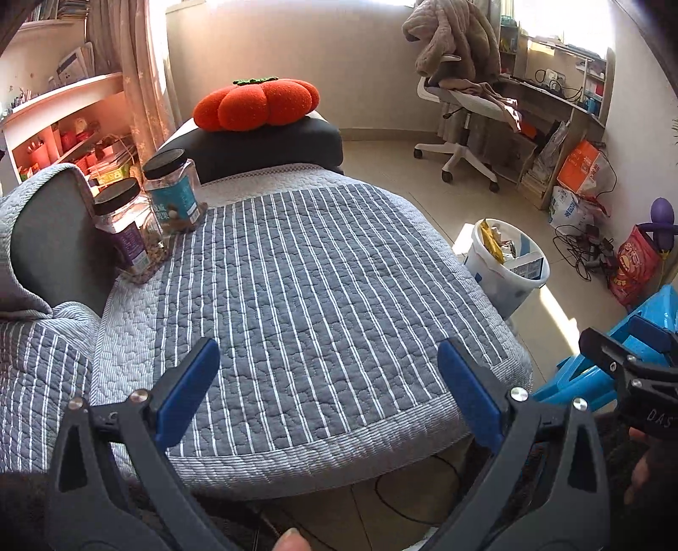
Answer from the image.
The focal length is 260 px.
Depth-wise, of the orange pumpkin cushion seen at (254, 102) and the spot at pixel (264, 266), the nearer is the spot at pixel (264, 266).
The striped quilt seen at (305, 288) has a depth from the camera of 38.9 cm.
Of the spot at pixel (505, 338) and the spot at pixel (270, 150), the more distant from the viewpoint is the spot at pixel (270, 150).
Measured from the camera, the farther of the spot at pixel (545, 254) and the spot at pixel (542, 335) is the spot at pixel (545, 254).
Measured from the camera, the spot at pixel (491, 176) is 123.0 cm away.
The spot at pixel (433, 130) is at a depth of 173.6 cm.
